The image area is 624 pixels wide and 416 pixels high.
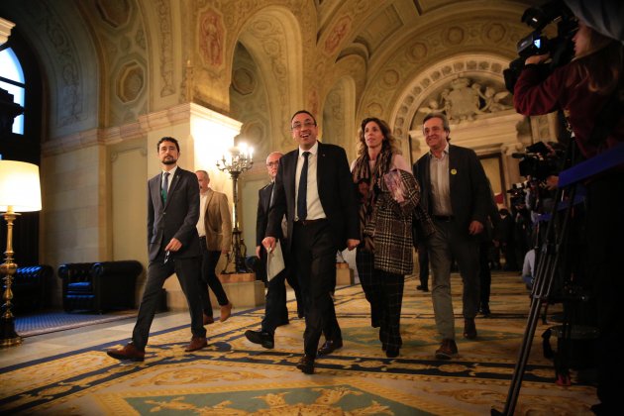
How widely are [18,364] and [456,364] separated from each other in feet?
11.0

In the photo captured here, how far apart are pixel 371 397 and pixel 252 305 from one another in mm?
4277

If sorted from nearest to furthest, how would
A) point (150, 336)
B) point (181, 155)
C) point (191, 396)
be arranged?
point (191, 396), point (150, 336), point (181, 155)

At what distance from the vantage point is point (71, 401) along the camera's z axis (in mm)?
2217

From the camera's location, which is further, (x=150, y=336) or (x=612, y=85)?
(x=150, y=336)

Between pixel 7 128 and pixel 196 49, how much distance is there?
149 inches

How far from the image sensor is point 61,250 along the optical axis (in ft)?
26.1

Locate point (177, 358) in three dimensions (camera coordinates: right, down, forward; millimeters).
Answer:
(-1041, 1164, 3113)

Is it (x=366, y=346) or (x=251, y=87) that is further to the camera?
(x=251, y=87)

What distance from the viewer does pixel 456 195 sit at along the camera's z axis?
10.1 ft

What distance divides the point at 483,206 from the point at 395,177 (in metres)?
0.86

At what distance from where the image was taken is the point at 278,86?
1009cm

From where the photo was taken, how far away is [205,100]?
271 inches

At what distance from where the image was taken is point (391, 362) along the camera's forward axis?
2641mm

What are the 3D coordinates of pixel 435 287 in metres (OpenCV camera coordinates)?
(0.90, 0.58, 2.91)

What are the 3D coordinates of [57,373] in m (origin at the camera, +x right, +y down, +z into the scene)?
(-1.79, 1.17, 2.82)

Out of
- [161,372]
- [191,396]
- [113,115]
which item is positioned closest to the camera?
[191,396]

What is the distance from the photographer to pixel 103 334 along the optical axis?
14.6ft

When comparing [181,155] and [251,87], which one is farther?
[251,87]

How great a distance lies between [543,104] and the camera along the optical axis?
154 centimetres

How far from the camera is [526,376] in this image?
2186mm

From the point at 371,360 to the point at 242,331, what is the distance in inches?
70.9

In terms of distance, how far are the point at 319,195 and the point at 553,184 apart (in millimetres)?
1396
